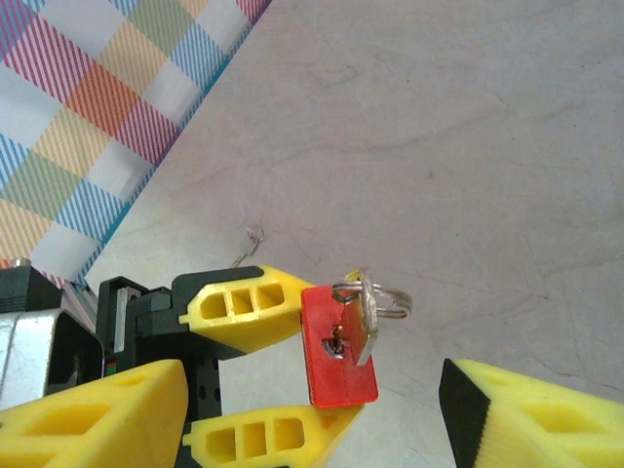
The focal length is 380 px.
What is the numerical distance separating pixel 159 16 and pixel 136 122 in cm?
18.4

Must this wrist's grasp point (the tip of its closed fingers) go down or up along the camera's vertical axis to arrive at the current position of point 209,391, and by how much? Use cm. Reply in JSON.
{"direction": "down", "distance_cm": 4.2}

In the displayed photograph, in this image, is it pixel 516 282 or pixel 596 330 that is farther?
pixel 516 282

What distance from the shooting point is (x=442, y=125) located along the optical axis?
395mm

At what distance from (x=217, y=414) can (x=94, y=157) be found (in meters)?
0.608

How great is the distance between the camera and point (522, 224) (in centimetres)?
31.1

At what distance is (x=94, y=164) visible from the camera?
25.87 inches

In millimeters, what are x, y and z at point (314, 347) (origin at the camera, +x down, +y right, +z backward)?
(36, 2, -123)

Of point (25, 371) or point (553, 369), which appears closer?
point (25, 371)

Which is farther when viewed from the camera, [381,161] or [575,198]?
[381,161]

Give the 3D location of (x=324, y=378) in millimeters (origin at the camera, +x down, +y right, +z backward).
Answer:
(45, 5, -119)

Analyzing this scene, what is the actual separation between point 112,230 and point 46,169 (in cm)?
15.3

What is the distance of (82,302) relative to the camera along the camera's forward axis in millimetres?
636

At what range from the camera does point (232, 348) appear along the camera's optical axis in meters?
0.186

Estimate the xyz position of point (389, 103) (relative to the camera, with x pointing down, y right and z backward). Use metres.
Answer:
(-0.154, 0.096, -0.447)

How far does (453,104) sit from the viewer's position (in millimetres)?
398

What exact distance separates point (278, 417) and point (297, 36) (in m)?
0.620

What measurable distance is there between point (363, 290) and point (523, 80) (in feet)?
1.215

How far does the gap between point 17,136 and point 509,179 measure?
666 millimetres

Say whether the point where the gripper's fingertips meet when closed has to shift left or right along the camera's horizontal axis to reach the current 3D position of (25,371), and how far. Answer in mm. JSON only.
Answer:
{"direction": "left", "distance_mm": 68}

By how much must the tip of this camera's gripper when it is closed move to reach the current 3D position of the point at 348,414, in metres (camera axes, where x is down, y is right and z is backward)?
(0.031, 0.014, -0.047)

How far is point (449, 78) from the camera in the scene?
0.416m

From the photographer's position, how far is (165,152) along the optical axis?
2.417 feet

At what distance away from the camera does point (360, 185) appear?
41.9cm

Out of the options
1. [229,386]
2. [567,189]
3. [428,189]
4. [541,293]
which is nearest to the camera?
[541,293]

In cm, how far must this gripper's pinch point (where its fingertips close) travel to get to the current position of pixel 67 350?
6.9

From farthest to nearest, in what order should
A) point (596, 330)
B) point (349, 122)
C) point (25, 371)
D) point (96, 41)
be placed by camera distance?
1. point (96, 41)
2. point (349, 122)
3. point (596, 330)
4. point (25, 371)
